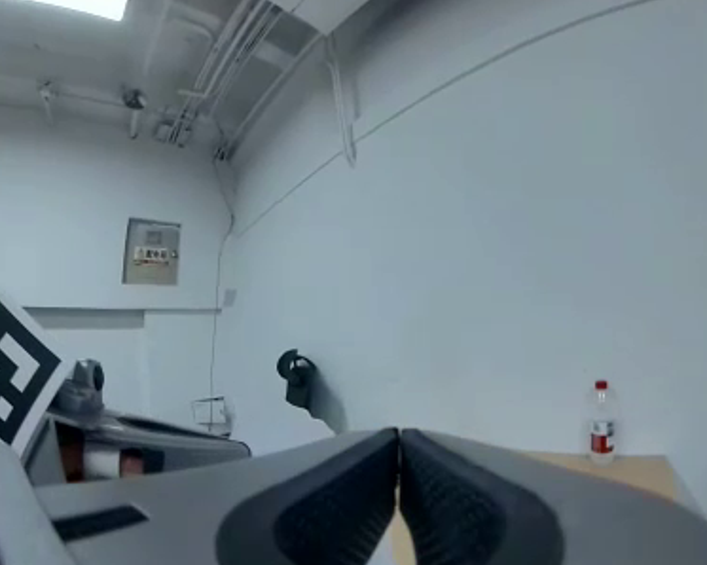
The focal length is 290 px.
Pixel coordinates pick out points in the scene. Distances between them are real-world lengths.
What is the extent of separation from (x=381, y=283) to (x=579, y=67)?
110.3 centimetres

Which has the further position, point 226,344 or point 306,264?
point 226,344

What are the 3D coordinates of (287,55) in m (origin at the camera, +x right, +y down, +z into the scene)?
(-0.568, -1.731, 1.886)

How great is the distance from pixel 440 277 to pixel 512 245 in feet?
0.93

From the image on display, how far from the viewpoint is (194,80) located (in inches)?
76.04

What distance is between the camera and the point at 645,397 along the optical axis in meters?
0.48

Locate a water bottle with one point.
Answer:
(603, 421)

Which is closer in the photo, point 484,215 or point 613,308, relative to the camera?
point 613,308

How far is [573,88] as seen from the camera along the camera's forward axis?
0.64 meters

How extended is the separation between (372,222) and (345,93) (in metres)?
0.91

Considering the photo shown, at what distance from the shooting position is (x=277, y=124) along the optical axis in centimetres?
217.1

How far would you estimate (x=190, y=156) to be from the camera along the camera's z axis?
8.476 ft

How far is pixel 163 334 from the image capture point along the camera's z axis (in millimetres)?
2231

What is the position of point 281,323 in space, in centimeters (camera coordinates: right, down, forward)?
(-46.6, 26.0, 183.6)

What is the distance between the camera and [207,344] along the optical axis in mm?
2418

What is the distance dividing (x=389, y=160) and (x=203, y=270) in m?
2.03

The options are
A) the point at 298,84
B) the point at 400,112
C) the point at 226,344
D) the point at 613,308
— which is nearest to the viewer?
the point at 613,308

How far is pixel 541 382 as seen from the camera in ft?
2.32
